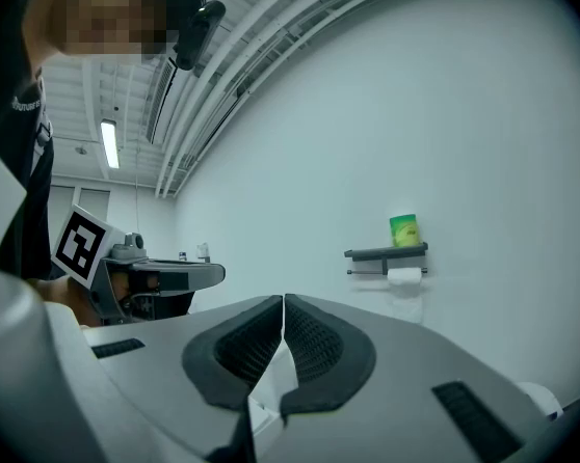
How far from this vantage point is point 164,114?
1155mm

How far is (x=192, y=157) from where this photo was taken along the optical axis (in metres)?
1.969

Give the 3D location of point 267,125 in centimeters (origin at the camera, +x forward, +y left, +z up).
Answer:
(100.9, 16.4, 78.8)

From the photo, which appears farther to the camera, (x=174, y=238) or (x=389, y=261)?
(x=174, y=238)

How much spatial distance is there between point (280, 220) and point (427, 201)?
72.6 cm

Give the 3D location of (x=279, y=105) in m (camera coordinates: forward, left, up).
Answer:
(0.935, 0.075, 0.913)

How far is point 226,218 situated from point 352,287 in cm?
118.1

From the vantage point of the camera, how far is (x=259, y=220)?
105.5cm

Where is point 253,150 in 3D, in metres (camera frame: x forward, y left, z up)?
(1.114, 0.288, 0.636)

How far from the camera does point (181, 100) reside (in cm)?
102.6

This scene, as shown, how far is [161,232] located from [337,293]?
3.708 metres

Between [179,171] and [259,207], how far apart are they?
7.599 ft

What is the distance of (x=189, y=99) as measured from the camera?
0.986m

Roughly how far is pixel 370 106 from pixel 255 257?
1.115 metres

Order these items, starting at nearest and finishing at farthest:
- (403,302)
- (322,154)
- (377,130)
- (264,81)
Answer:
(403,302) → (377,130) → (322,154) → (264,81)

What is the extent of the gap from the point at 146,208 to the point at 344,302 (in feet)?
13.110

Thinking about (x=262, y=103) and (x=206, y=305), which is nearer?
(x=262, y=103)

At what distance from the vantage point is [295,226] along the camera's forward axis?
33.49 inches

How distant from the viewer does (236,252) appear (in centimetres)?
125.1

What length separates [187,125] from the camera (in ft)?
4.515

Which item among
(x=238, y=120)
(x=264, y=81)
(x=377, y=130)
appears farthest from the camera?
(x=238, y=120)

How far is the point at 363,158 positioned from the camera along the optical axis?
1.970ft

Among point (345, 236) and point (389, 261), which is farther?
point (345, 236)
